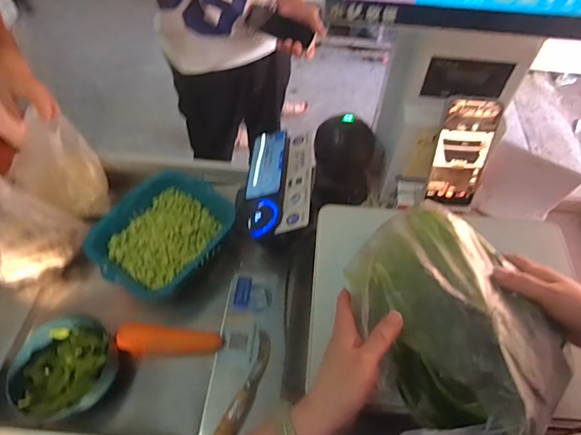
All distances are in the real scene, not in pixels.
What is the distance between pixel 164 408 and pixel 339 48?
253.6 centimetres

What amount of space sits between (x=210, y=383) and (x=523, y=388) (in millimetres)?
459

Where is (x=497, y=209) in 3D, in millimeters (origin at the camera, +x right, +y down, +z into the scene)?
(363, -14, 677)

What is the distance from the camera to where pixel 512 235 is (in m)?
0.618

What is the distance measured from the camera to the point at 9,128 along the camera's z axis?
0.830 meters

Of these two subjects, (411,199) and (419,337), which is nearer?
(419,337)

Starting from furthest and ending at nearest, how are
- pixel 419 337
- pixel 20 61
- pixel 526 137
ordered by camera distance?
pixel 526 137, pixel 20 61, pixel 419 337

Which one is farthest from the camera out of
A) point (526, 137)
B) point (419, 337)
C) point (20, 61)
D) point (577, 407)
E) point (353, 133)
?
point (526, 137)

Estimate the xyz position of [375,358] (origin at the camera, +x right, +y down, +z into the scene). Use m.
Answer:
(0.075, 0.123, 0.339)

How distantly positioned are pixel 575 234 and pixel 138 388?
908mm

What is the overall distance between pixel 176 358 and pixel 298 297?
0.788 ft

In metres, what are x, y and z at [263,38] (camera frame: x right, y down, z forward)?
(-0.063, -0.441, 1.009)

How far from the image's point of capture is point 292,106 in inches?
89.45

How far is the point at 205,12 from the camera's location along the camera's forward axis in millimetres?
941

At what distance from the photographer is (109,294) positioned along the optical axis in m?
0.860

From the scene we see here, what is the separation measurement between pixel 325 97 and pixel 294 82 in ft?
0.683

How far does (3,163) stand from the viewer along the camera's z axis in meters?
0.835

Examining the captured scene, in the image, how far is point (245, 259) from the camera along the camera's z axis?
756 millimetres

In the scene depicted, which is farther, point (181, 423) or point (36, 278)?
point (36, 278)

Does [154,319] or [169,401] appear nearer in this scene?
[169,401]

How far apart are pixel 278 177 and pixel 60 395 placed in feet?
1.615

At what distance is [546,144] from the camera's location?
225.0cm

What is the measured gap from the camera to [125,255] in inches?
29.62
